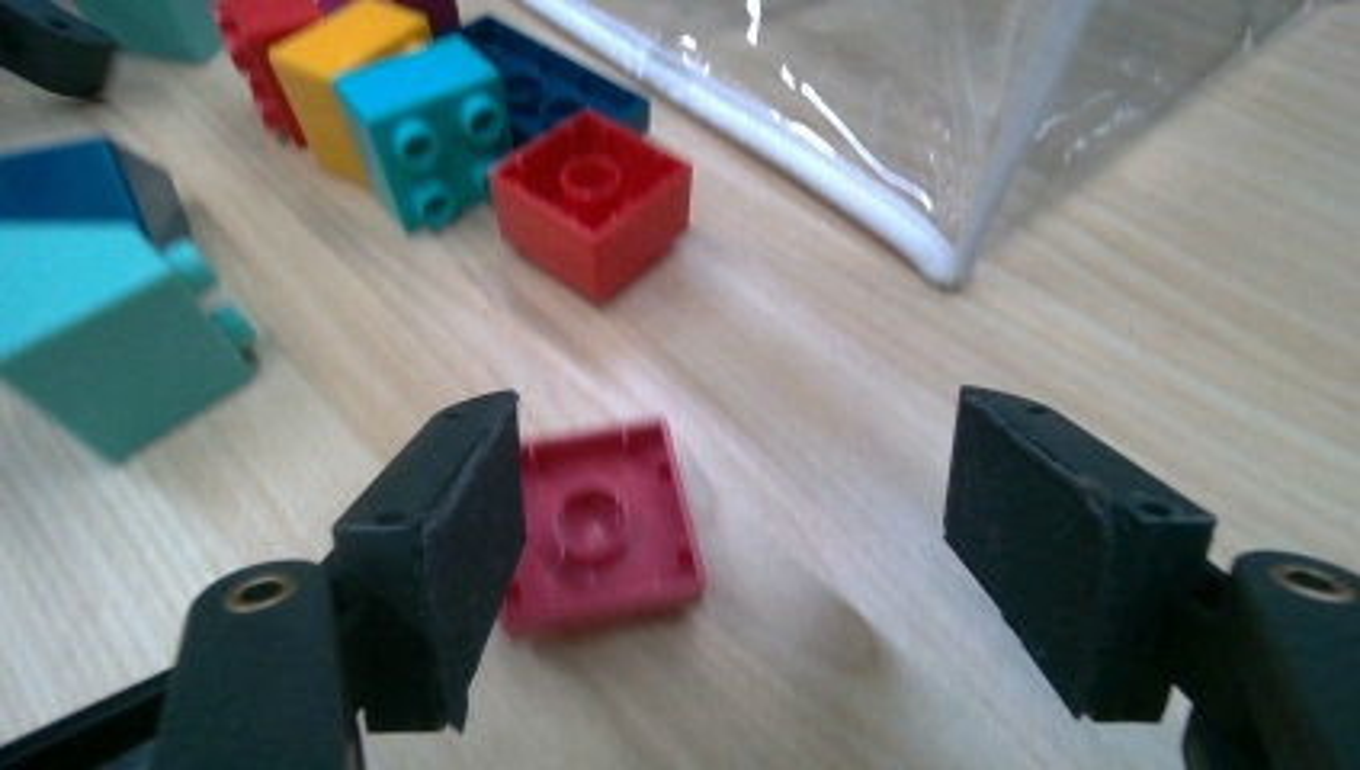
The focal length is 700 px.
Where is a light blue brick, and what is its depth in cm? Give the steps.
Pixel: (421, 101)
Endpoints: (363, 162), (504, 109)
Apparent span = √((504 − 363)² + (162 − 109)²) = 151 px
True span ≈ 3.4 cm
Depth = focal length × true span / apparent span = 700 × 3.4 / 151 = 15.8 cm
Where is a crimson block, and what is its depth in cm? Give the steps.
Pixel: (591, 184)
Endpoints: (517, 152), (665, 248)
Apparent span = √((665 − 517)² + (248 − 152)²) = 176 px
True span ≈ 3.8 cm
Depth = focal length × true span / apparent span = 700 × 3.8 / 176 = 15.1 cm
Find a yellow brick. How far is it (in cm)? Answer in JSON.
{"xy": [328, 46], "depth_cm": 15.8}
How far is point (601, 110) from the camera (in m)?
0.184
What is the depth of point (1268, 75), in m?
0.226
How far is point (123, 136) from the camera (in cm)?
18.6
